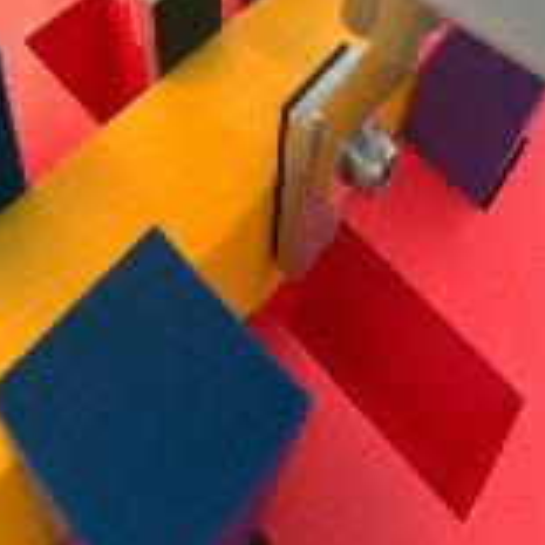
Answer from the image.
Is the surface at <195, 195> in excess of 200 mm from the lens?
no

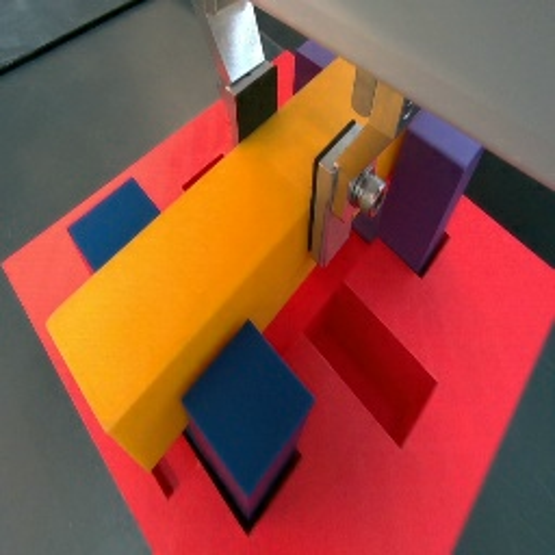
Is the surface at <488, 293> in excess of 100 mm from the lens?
yes

